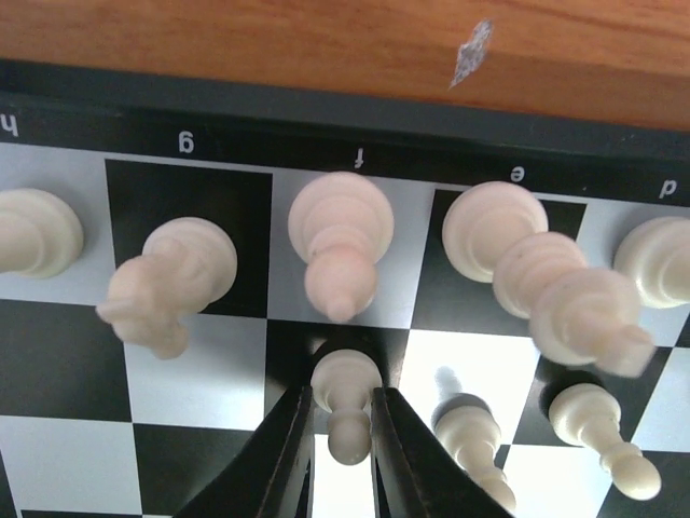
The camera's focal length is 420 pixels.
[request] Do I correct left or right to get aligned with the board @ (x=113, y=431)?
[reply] It's left for the board @ (x=113, y=431).
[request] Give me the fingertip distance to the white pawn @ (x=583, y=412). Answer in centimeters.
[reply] The gap is 5.5 cm.
